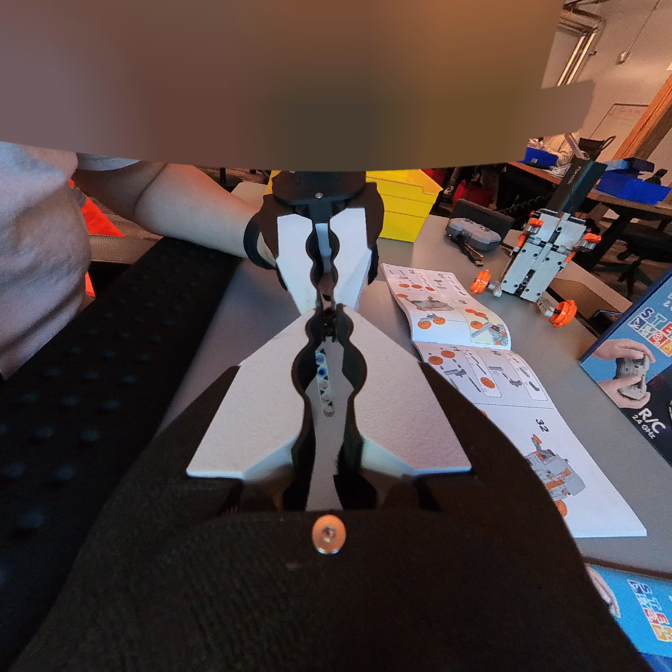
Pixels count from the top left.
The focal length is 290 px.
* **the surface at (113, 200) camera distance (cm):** 33.3
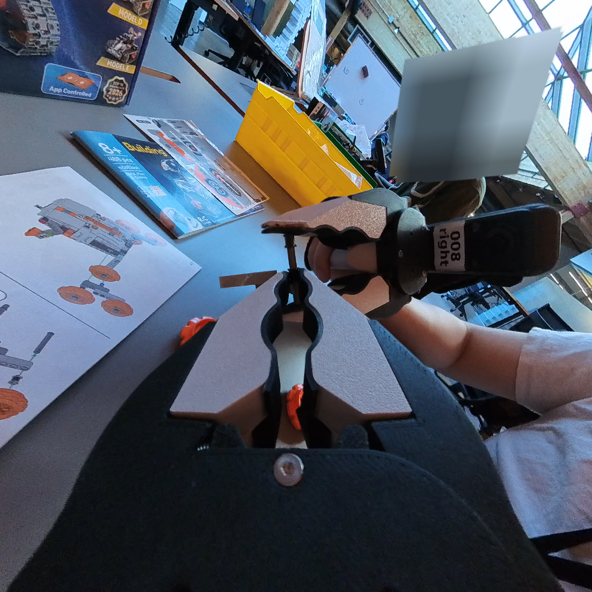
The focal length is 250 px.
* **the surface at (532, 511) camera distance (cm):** 22.9
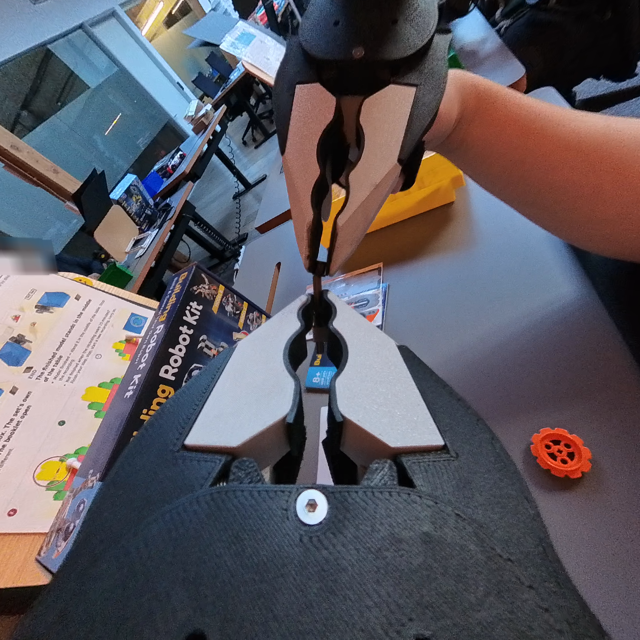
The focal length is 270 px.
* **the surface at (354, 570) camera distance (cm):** 4.3
